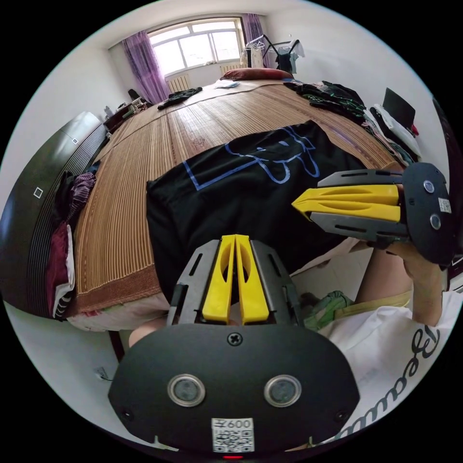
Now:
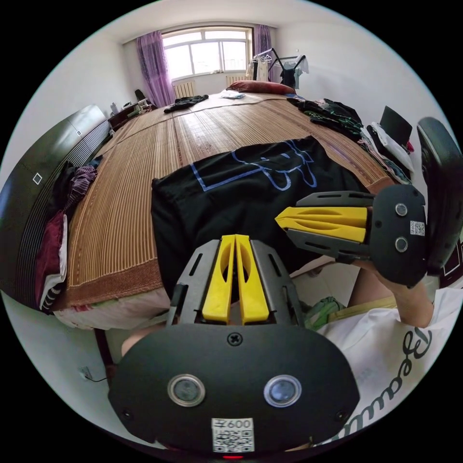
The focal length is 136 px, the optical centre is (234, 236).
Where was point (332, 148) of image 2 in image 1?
[335, 132]
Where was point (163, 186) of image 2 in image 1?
[156, 189]
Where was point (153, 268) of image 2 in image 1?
[151, 273]
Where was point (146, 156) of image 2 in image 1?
[141, 156]
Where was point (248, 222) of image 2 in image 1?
[244, 221]
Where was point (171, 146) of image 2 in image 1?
[165, 144]
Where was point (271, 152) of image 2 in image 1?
[268, 141]
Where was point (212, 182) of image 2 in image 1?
[206, 179]
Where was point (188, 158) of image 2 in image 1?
[182, 155]
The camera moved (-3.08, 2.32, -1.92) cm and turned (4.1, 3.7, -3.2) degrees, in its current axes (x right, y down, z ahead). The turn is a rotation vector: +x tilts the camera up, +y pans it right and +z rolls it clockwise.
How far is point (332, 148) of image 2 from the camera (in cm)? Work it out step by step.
Same point in image 1: (335, 132)
Lens distortion: too large to triangulate
Estimated depth ≈ 52.1 cm
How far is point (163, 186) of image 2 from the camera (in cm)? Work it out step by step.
Same point in image 1: (156, 189)
Lens distortion: too large to triangulate
Estimated depth ≈ 39.2 cm
